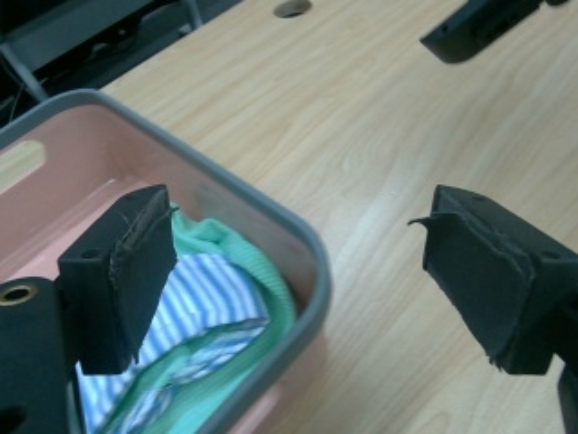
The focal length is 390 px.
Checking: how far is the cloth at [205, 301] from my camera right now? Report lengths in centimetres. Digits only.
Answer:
22.1
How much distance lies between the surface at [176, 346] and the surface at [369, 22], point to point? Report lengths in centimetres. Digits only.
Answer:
40.4
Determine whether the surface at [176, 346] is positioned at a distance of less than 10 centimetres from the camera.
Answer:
no
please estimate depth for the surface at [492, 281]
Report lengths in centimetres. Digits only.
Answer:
8.3
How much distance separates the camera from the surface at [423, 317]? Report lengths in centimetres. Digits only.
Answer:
23.3
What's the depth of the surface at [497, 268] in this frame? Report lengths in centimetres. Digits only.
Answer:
8.1
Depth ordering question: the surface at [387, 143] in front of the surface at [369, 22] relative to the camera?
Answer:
yes
